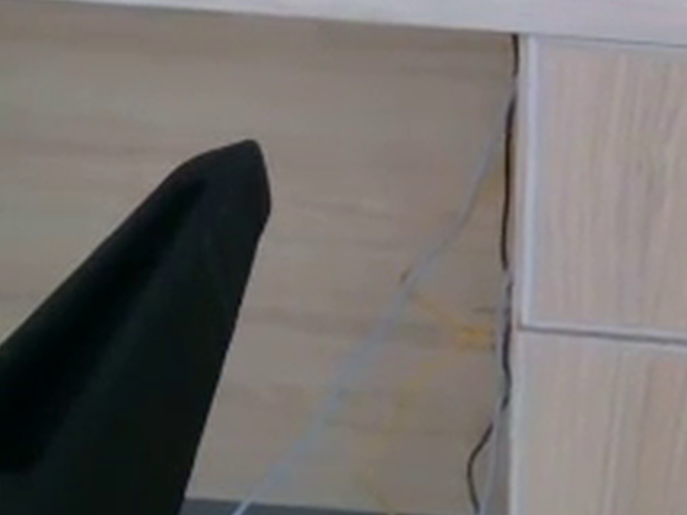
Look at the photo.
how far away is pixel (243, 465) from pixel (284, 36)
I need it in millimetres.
558 millimetres.
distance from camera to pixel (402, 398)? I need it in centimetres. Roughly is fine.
112 centimetres.
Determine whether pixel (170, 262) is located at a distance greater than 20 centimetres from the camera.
Nope.
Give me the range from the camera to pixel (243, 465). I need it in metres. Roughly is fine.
1.25 metres.
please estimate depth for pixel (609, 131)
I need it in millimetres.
344 millimetres.
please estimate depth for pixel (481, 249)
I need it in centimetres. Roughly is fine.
96 centimetres.
